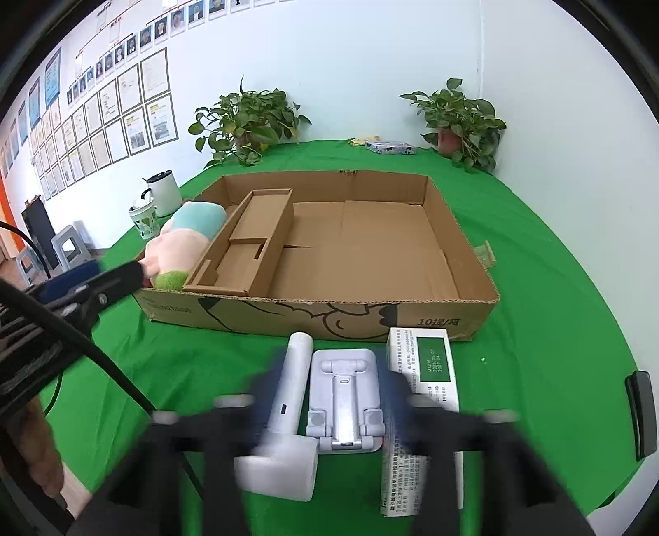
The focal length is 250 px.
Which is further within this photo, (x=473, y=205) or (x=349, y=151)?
(x=349, y=151)

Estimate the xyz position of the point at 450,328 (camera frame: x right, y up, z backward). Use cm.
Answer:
(13.0, -4.6, -25.0)

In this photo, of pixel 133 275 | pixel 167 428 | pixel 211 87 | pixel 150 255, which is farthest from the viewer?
pixel 211 87

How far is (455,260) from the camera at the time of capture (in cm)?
33.4

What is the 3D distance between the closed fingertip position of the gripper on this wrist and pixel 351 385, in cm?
10.7

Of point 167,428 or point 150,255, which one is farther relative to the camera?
point 150,255

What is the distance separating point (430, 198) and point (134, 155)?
187.3cm

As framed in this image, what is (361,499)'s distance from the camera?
0.516 feet

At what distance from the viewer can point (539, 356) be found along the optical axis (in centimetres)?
24.1

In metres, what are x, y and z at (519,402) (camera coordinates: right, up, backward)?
(0.212, -0.129, -0.203)

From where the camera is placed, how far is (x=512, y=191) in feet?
2.31

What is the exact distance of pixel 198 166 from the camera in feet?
4.12

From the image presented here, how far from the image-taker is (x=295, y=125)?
1009 mm

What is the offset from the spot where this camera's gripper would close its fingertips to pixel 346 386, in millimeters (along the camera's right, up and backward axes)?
(13, -55, -90)

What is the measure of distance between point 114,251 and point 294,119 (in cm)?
94.7

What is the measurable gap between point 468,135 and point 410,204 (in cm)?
61.4

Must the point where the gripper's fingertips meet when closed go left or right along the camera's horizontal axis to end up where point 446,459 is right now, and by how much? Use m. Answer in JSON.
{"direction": "right", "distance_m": 0.030}

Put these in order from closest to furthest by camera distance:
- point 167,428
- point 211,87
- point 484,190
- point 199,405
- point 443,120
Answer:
point 167,428 < point 199,405 < point 484,190 < point 443,120 < point 211,87

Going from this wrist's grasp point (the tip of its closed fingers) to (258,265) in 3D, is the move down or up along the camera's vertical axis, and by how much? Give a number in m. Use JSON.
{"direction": "up", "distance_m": 0.061}

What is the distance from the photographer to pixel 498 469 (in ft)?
0.15

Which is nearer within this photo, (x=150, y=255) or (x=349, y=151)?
(x=150, y=255)

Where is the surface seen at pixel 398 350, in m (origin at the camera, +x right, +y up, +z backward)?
(0.064, -0.060, -0.230)

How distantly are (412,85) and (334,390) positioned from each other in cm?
127.5

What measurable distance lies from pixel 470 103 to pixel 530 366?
3.425ft

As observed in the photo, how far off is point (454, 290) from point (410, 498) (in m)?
0.27

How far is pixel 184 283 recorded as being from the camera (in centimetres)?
25.2

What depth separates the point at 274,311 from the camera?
24.6cm
